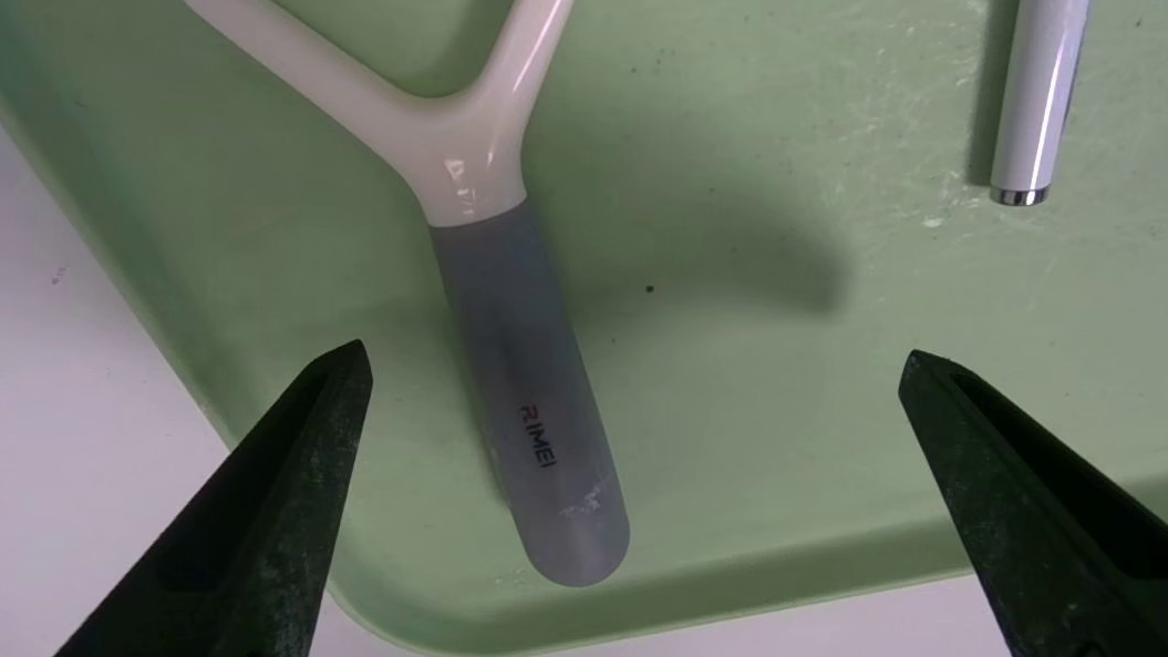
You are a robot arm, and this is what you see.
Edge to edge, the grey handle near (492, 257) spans 1.9 cm.
